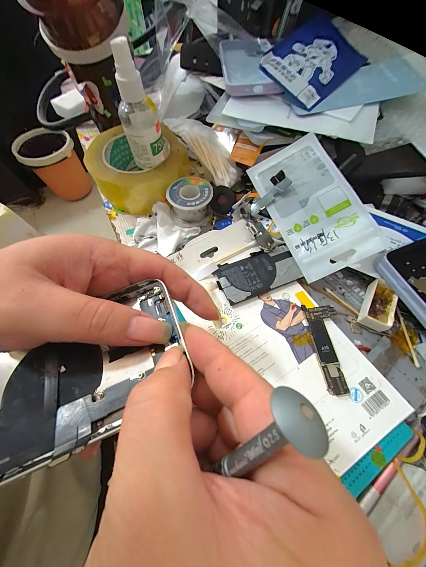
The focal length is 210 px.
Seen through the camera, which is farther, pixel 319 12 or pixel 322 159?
pixel 319 12

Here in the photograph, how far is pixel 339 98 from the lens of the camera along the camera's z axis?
25.3 cm

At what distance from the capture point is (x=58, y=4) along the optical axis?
195 millimetres

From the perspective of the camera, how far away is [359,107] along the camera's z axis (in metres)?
0.243

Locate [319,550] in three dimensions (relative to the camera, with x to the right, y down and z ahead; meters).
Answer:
(0.025, 0.063, 0.049)

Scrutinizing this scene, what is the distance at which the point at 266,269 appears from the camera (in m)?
0.221

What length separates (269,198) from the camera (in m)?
0.233

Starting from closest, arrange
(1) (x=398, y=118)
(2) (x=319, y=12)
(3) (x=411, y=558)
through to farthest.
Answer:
(3) (x=411, y=558)
(1) (x=398, y=118)
(2) (x=319, y=12)

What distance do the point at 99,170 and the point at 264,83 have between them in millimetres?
227

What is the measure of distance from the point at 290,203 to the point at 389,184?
0.435 feet

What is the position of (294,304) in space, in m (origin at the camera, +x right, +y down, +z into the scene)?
(0.081, 0.021, 0.208)

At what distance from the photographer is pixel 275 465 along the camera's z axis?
6.3cm

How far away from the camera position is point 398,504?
142 mm

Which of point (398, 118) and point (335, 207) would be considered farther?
point (398, 118)

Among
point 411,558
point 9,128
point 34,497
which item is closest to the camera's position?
point 411,558

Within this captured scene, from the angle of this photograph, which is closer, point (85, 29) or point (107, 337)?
point (107, 337)

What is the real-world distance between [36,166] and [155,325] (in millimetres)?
1395

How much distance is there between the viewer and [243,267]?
22.1cm

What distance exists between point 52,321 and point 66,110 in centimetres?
43.7

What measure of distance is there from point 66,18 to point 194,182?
0.186m

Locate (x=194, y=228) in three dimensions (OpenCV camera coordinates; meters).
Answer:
(-0.022, -0.067, 0.252)

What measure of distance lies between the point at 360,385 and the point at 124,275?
8.20 inches

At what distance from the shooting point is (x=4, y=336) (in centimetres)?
9.3
